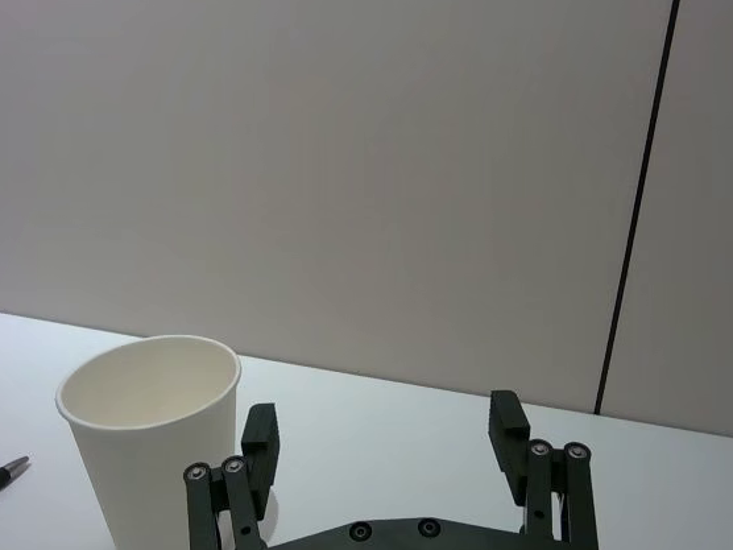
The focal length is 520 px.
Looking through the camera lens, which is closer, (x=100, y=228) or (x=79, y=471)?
(x=79, y=471)

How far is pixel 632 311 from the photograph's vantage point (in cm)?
37.8

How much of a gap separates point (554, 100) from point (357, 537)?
313mm

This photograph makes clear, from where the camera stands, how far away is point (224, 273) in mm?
467

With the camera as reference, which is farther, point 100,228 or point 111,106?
point 100,228

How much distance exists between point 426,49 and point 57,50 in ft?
1.03

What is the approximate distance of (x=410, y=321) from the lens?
431mm

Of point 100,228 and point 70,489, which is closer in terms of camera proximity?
point 70,489

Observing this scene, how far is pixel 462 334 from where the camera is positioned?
423 mm

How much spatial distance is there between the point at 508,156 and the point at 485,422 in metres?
0.20

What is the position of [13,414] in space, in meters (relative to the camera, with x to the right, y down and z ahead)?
(-0.284, 0.112, 0.419)

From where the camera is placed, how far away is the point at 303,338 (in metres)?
0.47

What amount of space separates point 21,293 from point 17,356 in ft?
0.28

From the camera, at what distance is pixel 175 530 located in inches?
10.44

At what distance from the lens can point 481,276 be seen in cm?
39.9

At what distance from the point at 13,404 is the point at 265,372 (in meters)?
0.21

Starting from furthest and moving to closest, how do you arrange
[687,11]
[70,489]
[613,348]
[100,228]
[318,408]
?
1. [100,228]
2. [318,408]
3. [613,348]
4. [70,489]
5. [687,11]

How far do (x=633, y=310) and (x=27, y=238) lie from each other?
0.56m

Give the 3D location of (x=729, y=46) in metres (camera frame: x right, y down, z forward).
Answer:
(0.217, -0.136, 0.302)

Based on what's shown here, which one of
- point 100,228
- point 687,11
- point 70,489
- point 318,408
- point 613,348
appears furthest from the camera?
point 100,228

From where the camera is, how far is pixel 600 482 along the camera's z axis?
1.176 feet

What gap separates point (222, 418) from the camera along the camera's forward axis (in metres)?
0.26

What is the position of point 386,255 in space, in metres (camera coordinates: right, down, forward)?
(0.016, -0.016, 0.415)
